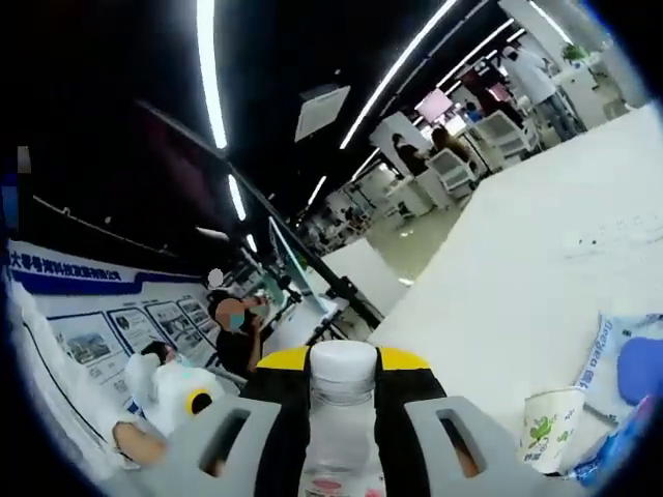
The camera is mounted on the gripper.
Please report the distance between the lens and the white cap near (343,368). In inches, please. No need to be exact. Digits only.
4

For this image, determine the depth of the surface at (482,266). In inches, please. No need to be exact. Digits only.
17

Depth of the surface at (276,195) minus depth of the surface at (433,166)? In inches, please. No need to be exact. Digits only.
96

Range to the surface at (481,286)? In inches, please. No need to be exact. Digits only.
15

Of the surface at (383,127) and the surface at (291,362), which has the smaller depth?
surface at (291,362)

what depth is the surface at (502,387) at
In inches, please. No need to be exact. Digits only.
7

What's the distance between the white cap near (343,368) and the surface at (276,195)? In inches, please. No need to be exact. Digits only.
209

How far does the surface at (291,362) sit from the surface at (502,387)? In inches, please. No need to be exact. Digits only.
11

